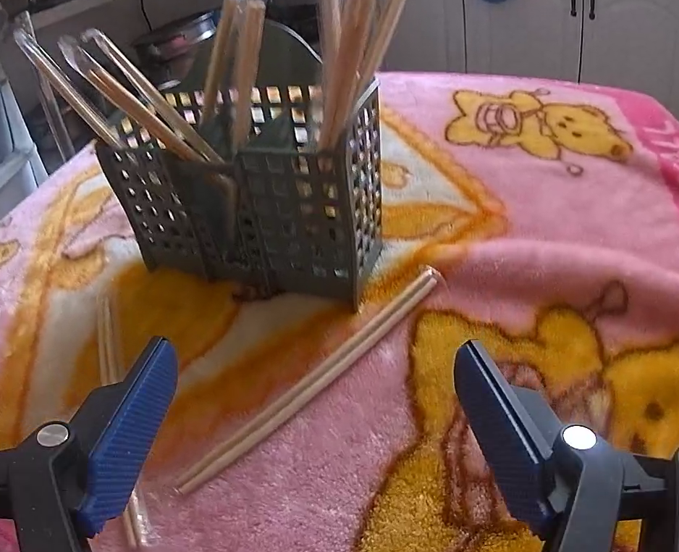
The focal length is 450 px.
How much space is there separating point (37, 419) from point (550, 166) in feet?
1.499

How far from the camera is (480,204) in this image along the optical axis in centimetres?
34.0

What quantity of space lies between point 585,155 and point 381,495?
367 millimetres

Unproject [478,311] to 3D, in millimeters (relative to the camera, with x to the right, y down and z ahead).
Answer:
(85, 23, 261)

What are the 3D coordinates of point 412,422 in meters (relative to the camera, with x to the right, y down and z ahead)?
(0.037, 0.074, 0.214)

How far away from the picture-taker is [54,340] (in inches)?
10.91

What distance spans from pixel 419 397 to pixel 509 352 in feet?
0.194

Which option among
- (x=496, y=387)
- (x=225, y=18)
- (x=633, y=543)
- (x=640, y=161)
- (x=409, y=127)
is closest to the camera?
(x=496, y=387)

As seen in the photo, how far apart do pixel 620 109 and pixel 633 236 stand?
280mm

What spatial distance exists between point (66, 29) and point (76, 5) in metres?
0.415

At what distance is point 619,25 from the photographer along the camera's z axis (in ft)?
3.332

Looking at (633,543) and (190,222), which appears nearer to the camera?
(633,543)

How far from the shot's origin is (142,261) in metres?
0.335

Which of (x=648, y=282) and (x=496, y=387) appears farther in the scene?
(x=648, y=282)

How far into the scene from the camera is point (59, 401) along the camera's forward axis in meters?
0.237

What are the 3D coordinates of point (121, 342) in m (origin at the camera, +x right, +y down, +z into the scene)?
(-0.145, 0.047, 0.271)

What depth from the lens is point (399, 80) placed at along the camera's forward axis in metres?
0.578

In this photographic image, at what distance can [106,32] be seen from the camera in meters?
1.029

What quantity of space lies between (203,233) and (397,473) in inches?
7.45

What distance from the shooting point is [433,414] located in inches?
8.51

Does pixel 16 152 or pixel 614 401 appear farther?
pixel 16 152

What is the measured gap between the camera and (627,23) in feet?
3.261

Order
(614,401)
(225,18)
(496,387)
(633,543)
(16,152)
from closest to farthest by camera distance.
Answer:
(496,387)
(633,543)
(614,401)
(225,18)
(16,152)
